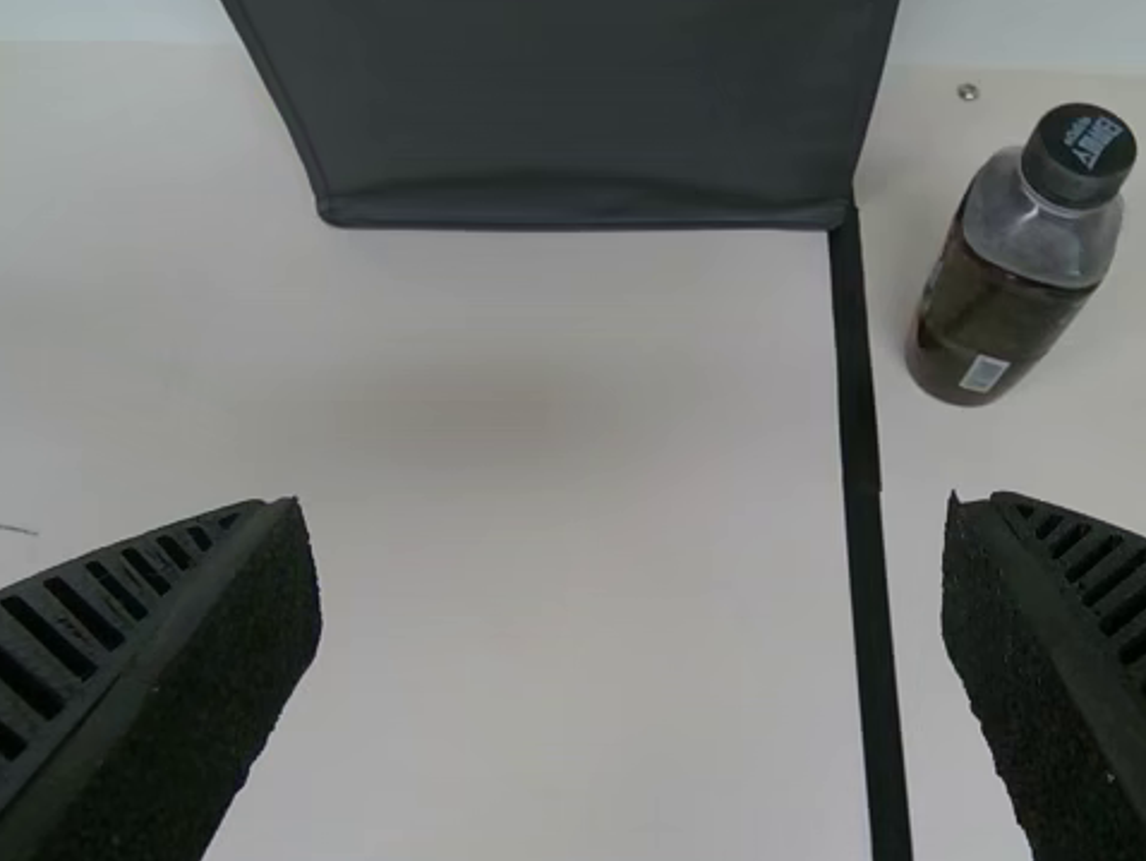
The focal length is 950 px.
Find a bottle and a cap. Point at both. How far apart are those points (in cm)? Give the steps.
Bottle: at (1027, 253), depth ~ 38.1 cm
Cap: at (1082, 152), depth ~ 35.4 cm
Difference across the image ~ 3.5 cm
Depth difference = 38.1 - 35.4 = 2.7 cm
Distance = sqrt(difference across the image**2 + depth difference**2) = sqrt(3.5**2 + 2.7**2) = 4.4 cm
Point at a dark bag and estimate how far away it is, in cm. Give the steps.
Location: (485, 56)
Opposite edges: (252, 57), (883, 57)
Size in the image = 883 - 252 = 631 px
True size ~ 28.9 cm
Depth = focal length * true size / size in the image = 950 * 28.9 / 631 = 43.5 cm
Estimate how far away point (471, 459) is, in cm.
46.8
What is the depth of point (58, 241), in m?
0.511
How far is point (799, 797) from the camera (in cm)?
40.8
